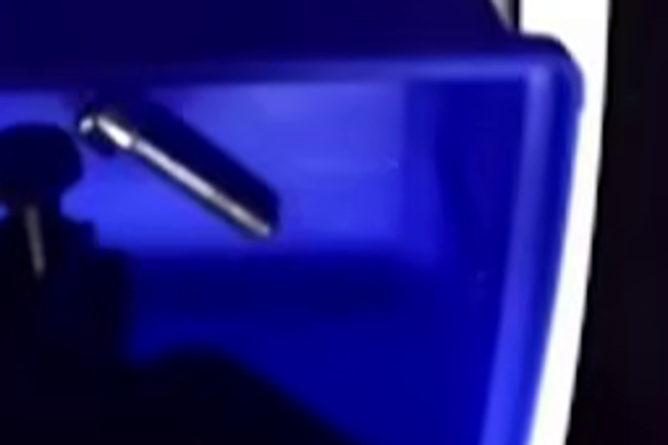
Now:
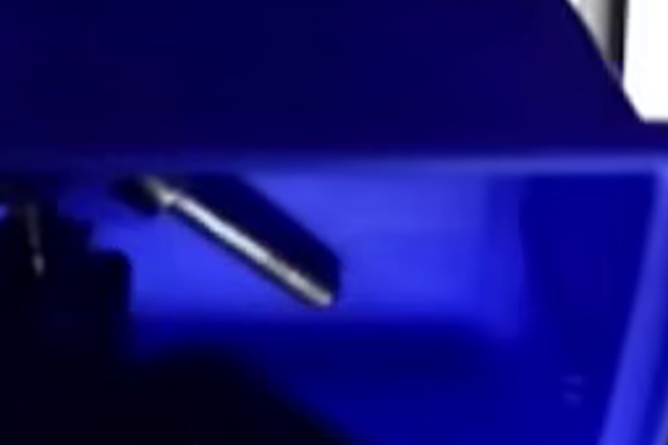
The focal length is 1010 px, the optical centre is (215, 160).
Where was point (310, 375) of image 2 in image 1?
[254, 305]
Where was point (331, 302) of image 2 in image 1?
[270, 234]
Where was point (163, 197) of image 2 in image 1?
[122, 140]
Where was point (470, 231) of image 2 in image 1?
[391, 170]
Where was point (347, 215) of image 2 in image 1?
[285, 154]
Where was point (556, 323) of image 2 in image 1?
[466, 239]
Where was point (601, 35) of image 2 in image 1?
out of view
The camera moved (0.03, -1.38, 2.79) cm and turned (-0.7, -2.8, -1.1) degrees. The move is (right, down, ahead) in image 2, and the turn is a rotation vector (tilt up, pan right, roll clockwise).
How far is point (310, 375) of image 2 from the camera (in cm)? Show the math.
Same point in image 1: (254, 305)
Lens distortion: small
Without the rotation = (254, 305) rotated by (0.7, 2.8, 1.1) degrees = (301, 294)
Shift in y = 294 − 375 = -81 px
Pixels from centre = 294 − 160 = 134 px
Depth = (focal length × move down − pixels from centre × move ahead) ÷ shift = (1010 × (-1.38) − 134 × 2.79) ÷ (-81) = (-1393.8 − 373.86) ÷ (-81) = -1767.66 ÷ (-81) = 21.8 cm
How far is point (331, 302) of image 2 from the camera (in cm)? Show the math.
Same point in image 1: (270, 234)
Lens distortion: small
Without the rotation = (270, 234) rotated by (0.7, 2.8, 1.1) degrees = (318, 223)
Shift in y = 223 − 302 = -79 px
Pixels from centre = 223 − 160 = 63 px
Depth = (focal length × move down − pixels from centre × move ahead) ÷ shift = (1010 × (-1.38) − 63 × 2.79) ÷ (-79) = (-1393.8 − 175.77) ÷ (-79) = -1569.57 ÷ (-79) = 19.9 cm
